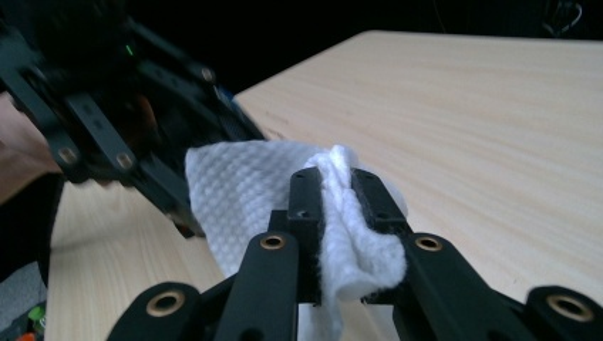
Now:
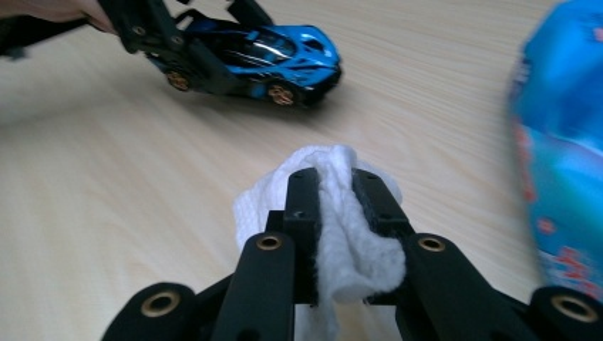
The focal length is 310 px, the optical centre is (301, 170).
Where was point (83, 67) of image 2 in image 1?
hidden
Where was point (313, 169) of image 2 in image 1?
moved
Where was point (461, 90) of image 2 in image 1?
out of view
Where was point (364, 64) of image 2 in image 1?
[505, 191]
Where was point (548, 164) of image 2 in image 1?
out of view
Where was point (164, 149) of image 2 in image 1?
hidden
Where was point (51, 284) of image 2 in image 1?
out of view
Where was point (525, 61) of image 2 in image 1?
out of view
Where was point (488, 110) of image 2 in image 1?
out of view
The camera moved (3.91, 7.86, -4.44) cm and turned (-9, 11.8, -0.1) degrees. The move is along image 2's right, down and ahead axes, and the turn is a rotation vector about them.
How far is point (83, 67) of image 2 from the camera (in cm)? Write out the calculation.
In image 1: hidden, so can't triangulate
Depth ~ 36.1 cm
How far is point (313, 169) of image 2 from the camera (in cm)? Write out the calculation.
In image 1: it moved, so can't triangulate
Depth ~ 11.3 cm
